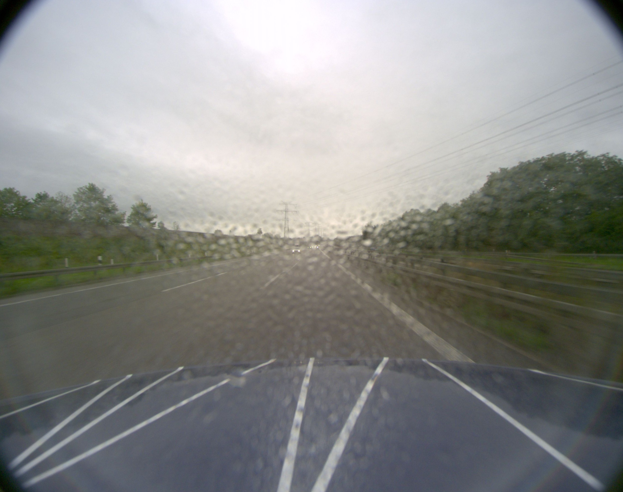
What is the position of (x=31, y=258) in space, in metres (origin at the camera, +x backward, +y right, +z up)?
(-22.00, -28.28, -1.02)

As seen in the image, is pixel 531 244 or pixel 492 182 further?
pixel 492 182

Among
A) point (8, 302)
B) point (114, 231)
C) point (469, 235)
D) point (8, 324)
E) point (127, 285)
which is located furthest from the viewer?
point (469, 235)

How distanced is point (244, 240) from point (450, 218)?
60554mm

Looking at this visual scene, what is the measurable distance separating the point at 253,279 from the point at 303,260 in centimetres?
1377

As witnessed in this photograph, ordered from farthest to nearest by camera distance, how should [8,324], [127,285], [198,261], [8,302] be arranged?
[198,261] > [127,285] > [8,302] > [8,324]

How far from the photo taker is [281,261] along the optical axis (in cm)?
2506

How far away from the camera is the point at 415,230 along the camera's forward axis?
75802 mm

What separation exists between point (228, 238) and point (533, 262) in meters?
64.7

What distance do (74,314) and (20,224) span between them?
1222 inches

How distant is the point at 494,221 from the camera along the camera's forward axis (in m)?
45.1

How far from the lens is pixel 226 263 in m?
23.6

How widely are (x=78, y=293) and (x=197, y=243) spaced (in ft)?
140

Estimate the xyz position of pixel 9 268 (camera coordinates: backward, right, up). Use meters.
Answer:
(-19.66, -27.31, -1.80)

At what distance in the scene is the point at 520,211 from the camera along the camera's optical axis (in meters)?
45.9

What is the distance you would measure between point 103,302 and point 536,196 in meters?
58.5

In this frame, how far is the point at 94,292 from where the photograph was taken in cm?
921

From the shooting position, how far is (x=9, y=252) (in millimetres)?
21197

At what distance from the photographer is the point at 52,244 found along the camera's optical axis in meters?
25.1

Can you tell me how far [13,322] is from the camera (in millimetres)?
5470

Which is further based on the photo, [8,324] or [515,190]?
[515,190]

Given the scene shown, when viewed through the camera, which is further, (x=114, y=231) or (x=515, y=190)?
(x=515, y=190)

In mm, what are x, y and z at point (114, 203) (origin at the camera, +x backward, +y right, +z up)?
(-39011, -35379, 8068)
